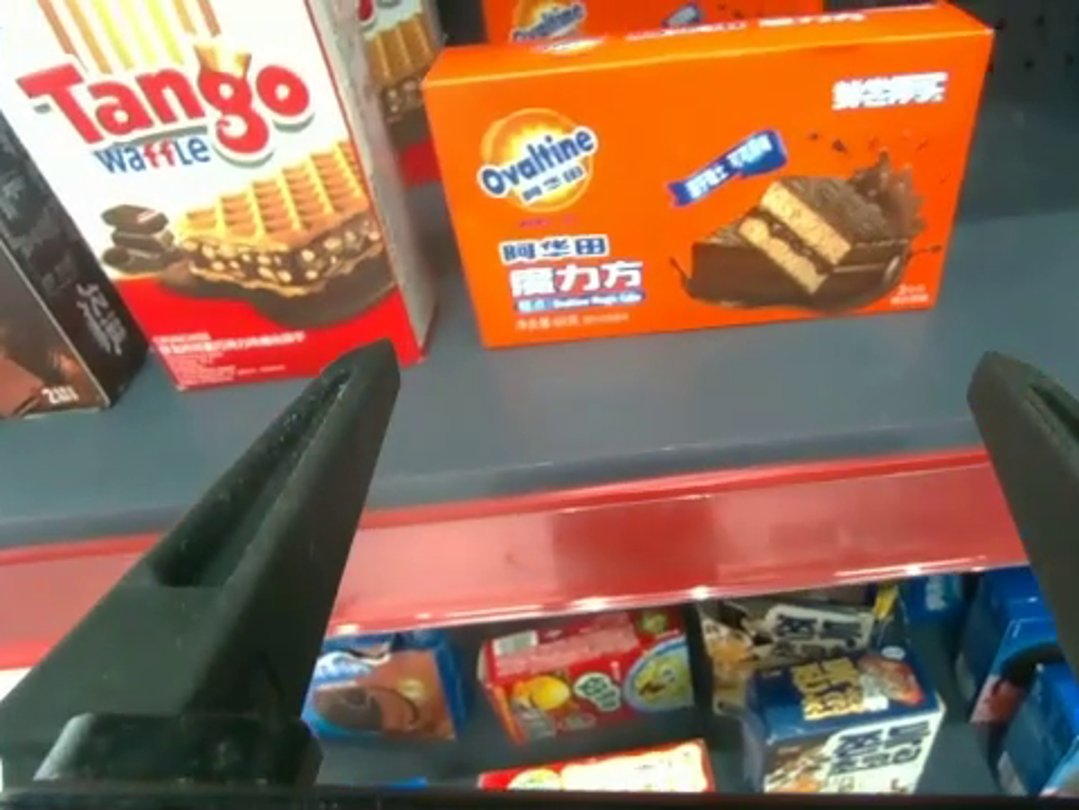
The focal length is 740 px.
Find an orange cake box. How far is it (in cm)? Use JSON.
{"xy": [702, 172], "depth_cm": 23.9}
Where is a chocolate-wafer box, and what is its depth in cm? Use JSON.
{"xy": [192, 104], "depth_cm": 20.8}
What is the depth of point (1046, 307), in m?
0.28
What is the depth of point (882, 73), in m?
0.22
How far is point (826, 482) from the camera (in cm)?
22.5
